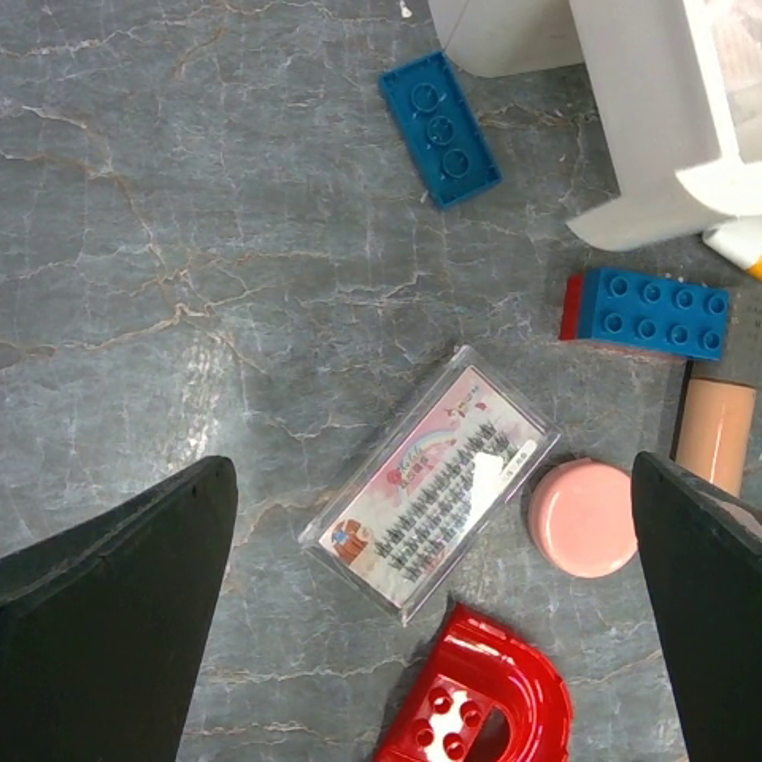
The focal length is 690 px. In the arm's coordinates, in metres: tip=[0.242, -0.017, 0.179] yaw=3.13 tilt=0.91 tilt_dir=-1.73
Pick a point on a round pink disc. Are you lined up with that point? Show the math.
Round pink disc: at (580, 519)
Where the gripper would land, going straight down: (362, 426)
Gap right in the image ≈ 0.100 m
Gap up in the image ≈ -0.044 m
Image right, in the arm's axes = (cos(yaw), sin(yaw)) = (cos(3.13), sin(3.13)) = (-1.000, 0.012)
Image up, in the arm's axes = (-sin(yaw), cos(yaw)) = (-0.012, -1.000)
Move = gap right × image right + gap up × image up = 0.100 × (-1.000, 0.012) + (-0.044) × (-0.012, -1.000) = (-0.099, 0.045) m
Goal = tip + move = (0.242, -0.017) + (-0.099, 0.045) = (0.143, 0.028) m
Distance to move = √((-0.099)² + 0.045²) = 0.109 m
Lined up (within 0.02 m)? 0.109 ≥ 0.02, so no
